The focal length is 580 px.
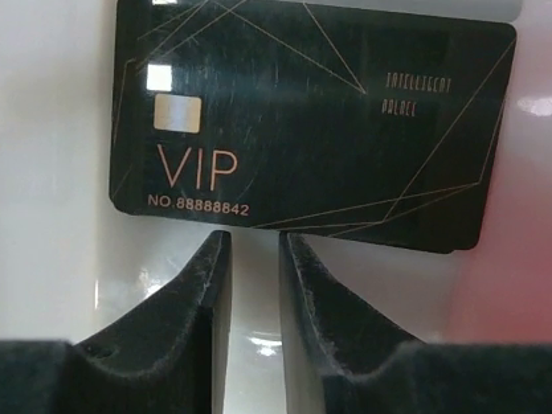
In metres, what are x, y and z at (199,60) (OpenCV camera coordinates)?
(-0.018, -0.035, 0.136)

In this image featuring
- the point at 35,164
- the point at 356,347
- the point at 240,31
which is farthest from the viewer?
the point at 240,31

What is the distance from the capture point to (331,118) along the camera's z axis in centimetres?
13.8

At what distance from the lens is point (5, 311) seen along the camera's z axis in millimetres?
110

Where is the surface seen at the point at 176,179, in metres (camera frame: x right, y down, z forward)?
(-0.025, -0.007, 0.144)

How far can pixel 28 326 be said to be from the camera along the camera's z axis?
4.76 inches

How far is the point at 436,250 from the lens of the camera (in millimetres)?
147

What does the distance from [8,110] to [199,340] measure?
53mm

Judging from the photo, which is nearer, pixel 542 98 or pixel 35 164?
pixel 35 164

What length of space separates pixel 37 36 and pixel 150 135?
4.3 cm

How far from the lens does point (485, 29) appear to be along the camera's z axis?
0.132m

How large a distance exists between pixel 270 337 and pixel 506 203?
7.2 centimetres

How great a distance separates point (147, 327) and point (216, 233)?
5.8 cm

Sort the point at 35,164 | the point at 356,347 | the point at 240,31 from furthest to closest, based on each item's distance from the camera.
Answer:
the point at 240,31 → the point at 35,164 → the point at 356,347

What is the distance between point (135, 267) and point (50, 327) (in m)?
0.030

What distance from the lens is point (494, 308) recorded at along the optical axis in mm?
156

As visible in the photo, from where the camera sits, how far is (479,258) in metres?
0.152

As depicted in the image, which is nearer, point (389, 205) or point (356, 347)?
point (356, 347)

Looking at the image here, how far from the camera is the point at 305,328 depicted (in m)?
0.086

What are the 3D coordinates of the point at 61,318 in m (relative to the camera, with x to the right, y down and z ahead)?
(-0.052, 0.027, 0.139)

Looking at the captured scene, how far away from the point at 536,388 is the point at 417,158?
4.35 inches

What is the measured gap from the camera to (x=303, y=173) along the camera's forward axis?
0.142 m

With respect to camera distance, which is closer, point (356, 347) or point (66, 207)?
point (356, 347)
